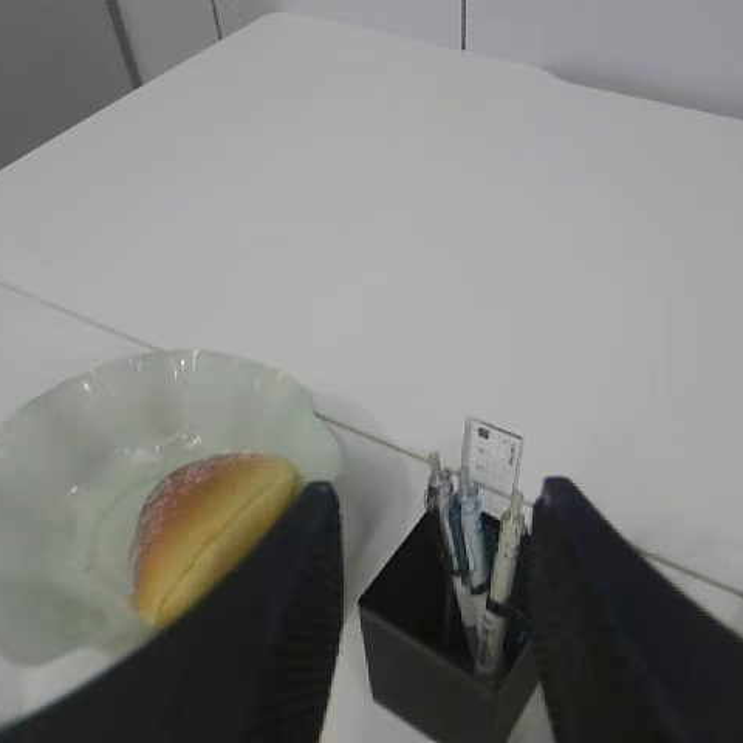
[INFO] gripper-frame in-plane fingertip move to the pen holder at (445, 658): right 0.007 m, down 0.184 m
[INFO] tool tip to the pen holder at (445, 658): 0.231 m
